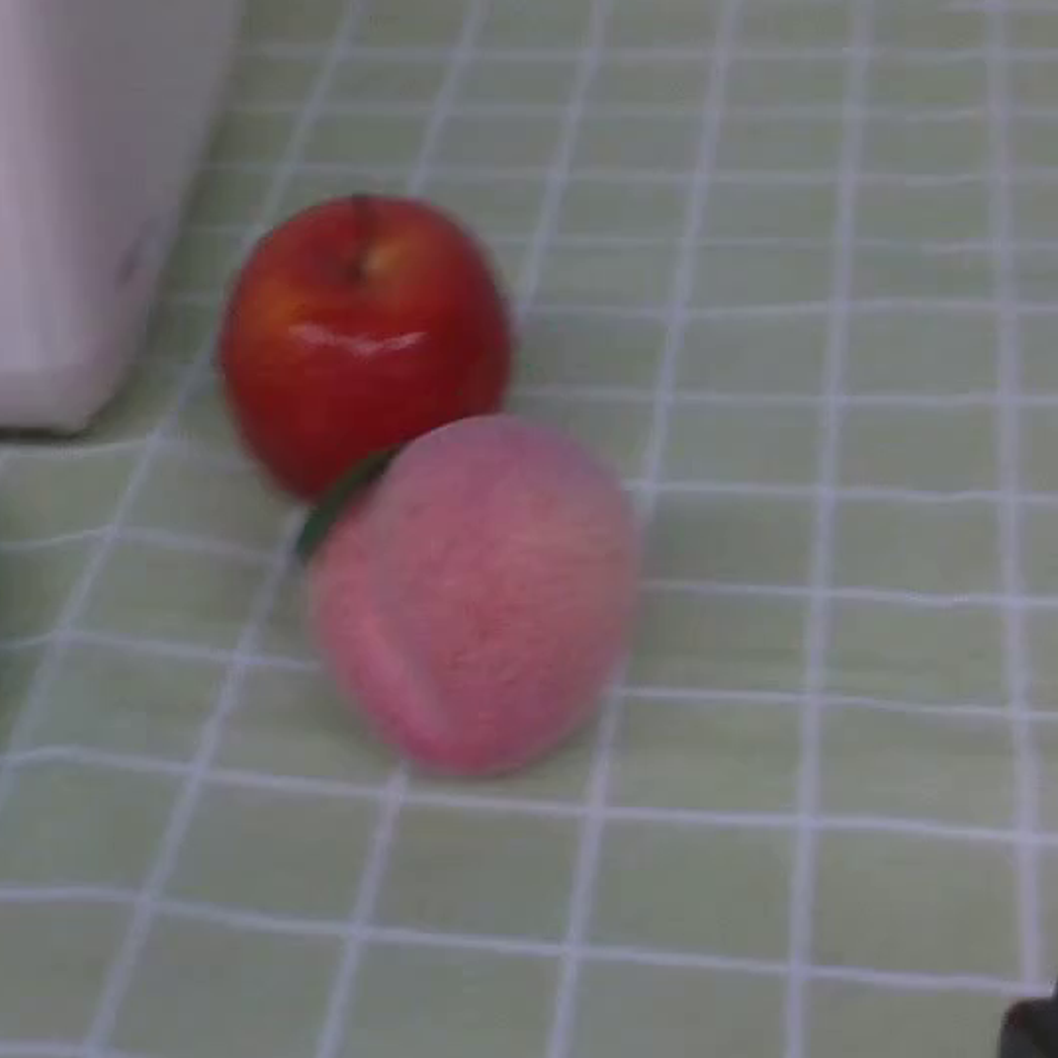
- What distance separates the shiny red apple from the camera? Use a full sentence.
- From the lens, the shiny red apple is about 0.455 meters away.
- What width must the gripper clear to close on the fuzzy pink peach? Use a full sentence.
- Side to side, the width of the fuzzy pink peach is about 0.079 meters.
